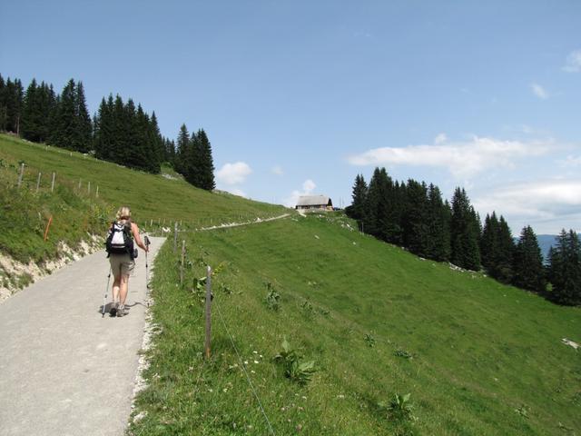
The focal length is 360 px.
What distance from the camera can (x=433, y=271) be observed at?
7481 centimetres

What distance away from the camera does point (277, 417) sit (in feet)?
20.4

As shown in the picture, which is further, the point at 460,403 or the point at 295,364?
the point at 460,403

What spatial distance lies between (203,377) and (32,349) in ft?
15.1

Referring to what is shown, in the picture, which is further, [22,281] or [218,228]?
[218,228]

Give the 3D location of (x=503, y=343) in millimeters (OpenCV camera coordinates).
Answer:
(25606, 15123, 43531)

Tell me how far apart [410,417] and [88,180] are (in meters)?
75.1

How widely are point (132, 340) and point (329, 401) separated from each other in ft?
16.1

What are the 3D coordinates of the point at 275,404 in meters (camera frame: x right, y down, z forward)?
(-0.27, 3.42, 6.62)

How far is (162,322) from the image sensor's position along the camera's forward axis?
9750 mm

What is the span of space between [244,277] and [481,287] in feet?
212

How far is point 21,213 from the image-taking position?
56.9 ft

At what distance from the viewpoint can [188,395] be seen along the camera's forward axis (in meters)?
6.13

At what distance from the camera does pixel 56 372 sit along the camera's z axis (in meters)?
7.20

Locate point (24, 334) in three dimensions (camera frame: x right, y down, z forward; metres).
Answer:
(-6.79, 2.98, 9.26)

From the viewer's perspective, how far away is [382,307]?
44375 mm

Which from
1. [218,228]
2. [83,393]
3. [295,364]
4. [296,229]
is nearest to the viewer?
[83,393]

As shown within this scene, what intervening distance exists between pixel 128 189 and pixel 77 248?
58.3m

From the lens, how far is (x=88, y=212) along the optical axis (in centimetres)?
2675

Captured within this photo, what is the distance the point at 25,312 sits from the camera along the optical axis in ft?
36.2

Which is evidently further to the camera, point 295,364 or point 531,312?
point 531,312

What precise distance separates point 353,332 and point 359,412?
41.4 feet

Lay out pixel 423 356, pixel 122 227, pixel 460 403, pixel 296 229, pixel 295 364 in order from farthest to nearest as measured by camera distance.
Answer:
pixel 296 229, pixel 423 356, pixel 460 403, pixel 122 227, pixel 295 364
